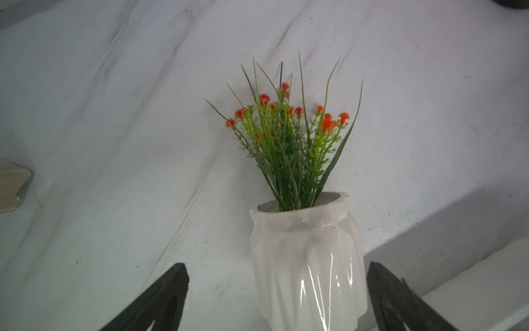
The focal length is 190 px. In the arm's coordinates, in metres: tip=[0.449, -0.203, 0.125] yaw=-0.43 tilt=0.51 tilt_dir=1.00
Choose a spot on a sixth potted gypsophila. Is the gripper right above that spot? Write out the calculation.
Sixth potted gypsophila: at (307, 255)
Where the gripper would land: (266, 219)
Gap right in the image ≈ 0.024 m
Gap up in the image ≈ -0.004 m
Image right, in the arm's axes = (cos(yaw), sin(yaw)) = (cos(-0.43), sin(-0.43)) = (0.909, -0.417)
Image up, in the arm's axes = (-sin(yaw), cos(yaw)) = (0.417, 0.909)
Move = gap right · image right + gap up · image up = 0.024 · (0.909, -0.417) + (-0.004) · (0.417, 0.909) = (0.020, -0.014) m
Target = tip + move = (0.449, -0.203) + (0.020, -0.014) = (0.469, -0.217) m
Length of the move = √(0.020² + (-0.014)²) = 0.024 m
Lined up (within 0.02 m)? 0.024 ≥ 0.02, so no
